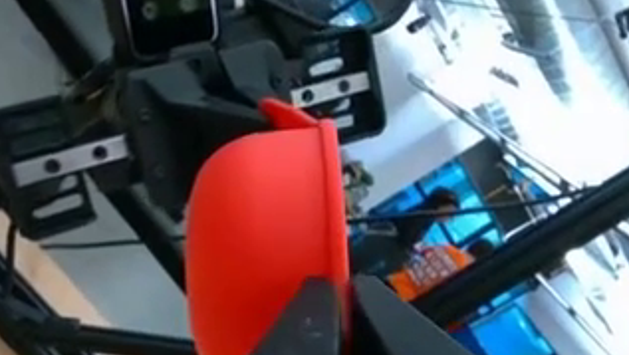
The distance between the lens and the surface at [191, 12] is 29.6 centimetres.
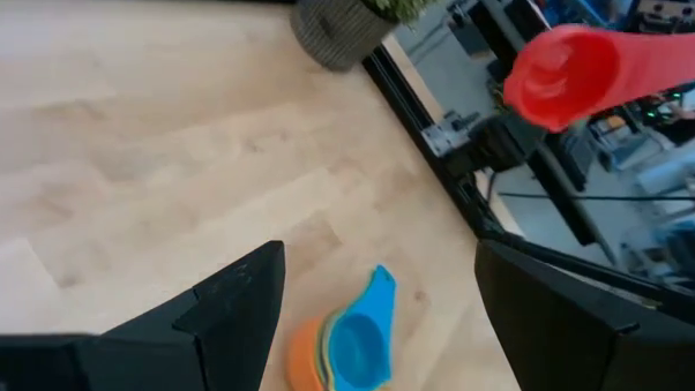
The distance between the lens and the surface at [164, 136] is 35.4 centimetres.
